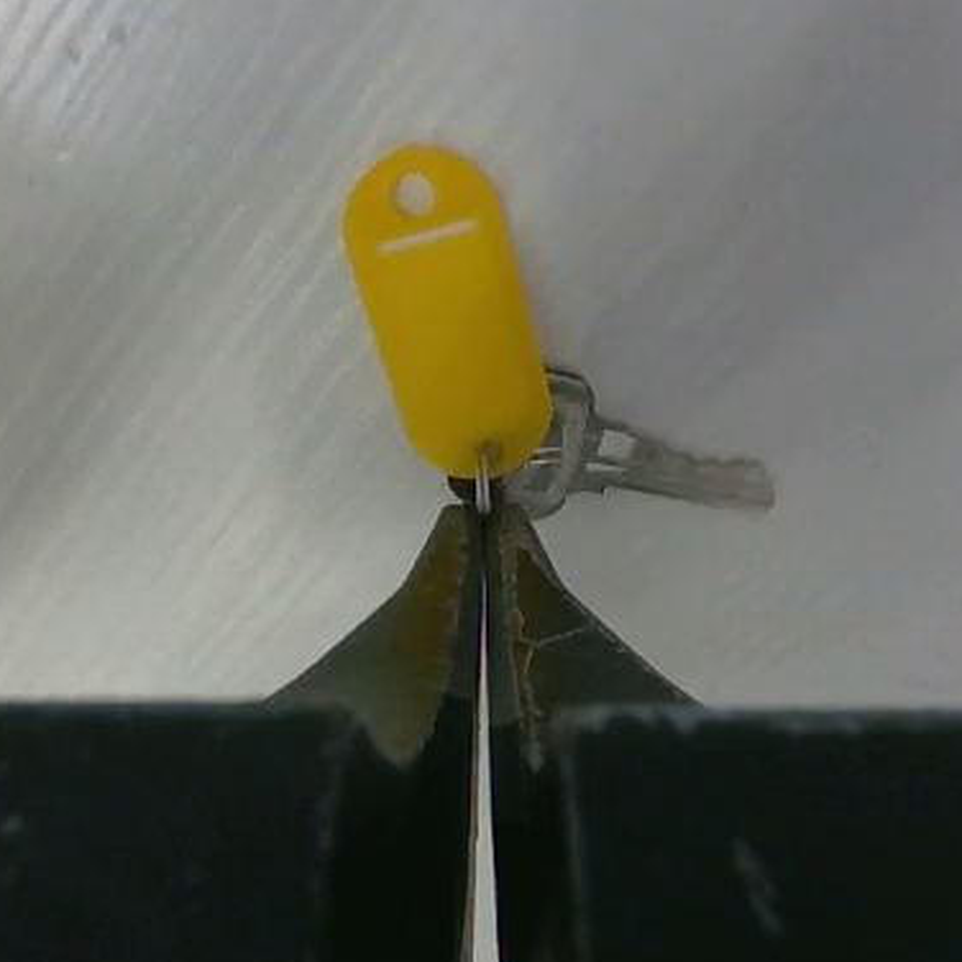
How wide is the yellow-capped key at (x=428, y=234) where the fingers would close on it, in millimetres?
Around 21 millimetres across.
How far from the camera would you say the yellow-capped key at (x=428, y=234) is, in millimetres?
Roughly 133 millimetres from the viewpoint.
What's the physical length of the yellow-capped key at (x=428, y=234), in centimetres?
Looks like 4.6 centimetres.
